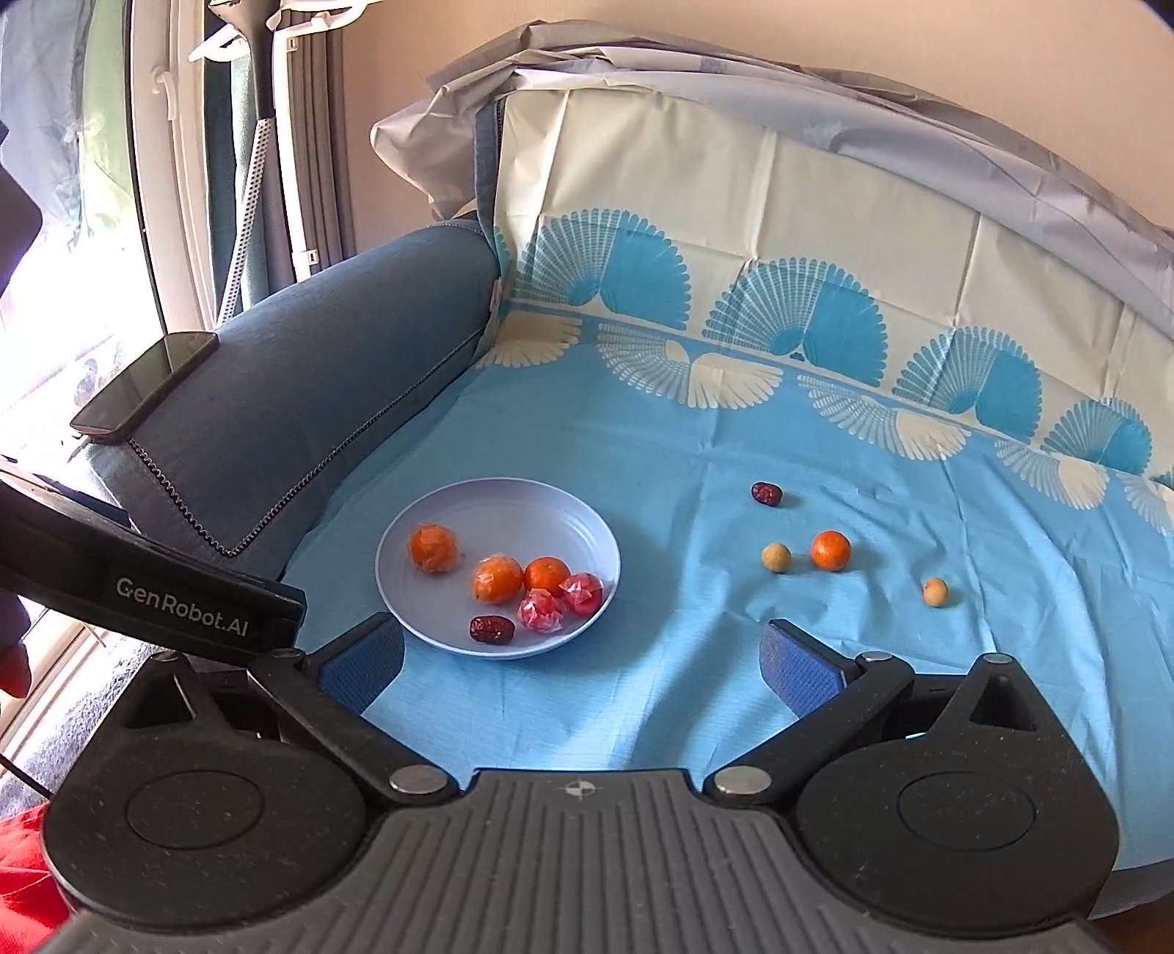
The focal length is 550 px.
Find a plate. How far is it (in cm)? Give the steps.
Location: (495, 514)
Endpoints: (378, 549), (616, 584)
Apparent size = √((616 - 378)² + (584 - 549)²) = 241 px
True size ≈ 19.4 cm
Depth = focal length × true size / apparent size = 550 × 19.4 / 241 = 44.3 cm
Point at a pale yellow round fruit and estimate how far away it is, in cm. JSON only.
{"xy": [776, 558], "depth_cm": 46.0}
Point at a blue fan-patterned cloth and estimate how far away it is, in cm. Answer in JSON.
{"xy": [1054, 551], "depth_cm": 47.0}
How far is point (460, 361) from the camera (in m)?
0.718
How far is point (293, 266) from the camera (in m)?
0.916
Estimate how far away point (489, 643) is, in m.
0.387
